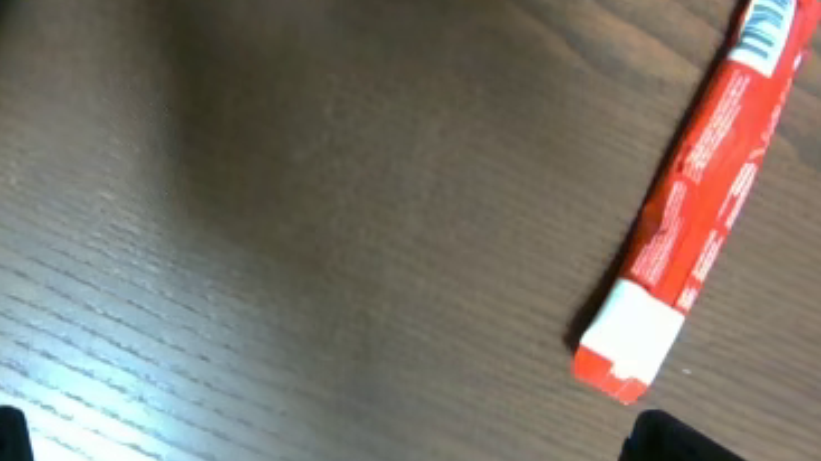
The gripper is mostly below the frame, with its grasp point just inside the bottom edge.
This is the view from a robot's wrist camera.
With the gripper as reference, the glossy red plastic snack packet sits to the right.
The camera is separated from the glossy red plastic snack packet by 23.7cm.
